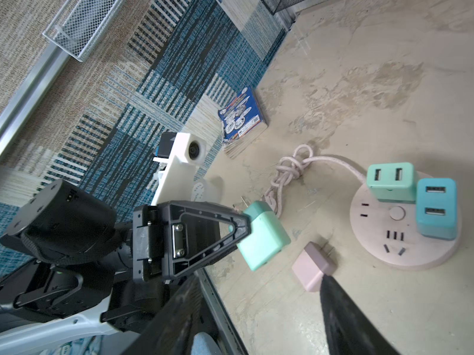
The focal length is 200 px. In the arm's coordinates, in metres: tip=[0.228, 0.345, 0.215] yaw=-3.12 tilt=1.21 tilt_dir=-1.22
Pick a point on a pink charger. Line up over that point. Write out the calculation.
Pink charger: pixel (312, 265)
Going straight down, the gripper lands at: (377, 310)
Error right in the image ≈ -0.056 m
Error up in the image ≈ 0.047 m
Image right, in the arm's axes = (cos(yaw), sin(yaw)) = (cos(-3.12), sin(-3.12)) = (-1.000, -0.022)
Image up, in the arm's axes = (-sin(yaw), cos(yaw)) = (0.022, -1.000)
Move = error right · image right + error up · image up = -0.056 · (-1.000, -0.022) + 0.047 · (0.022, -1.000) = (0.057, -0.046) m
Goal = tip + move = (0.228, 0.345) + (0.057, -0.046) = (0.285, 0.299) m
Distance to move = √(0.057² + (-0.046)²) = 0.073 m
Lined up to begin with (within 0.02 m)? 0.073 ≥ 0.02, so no
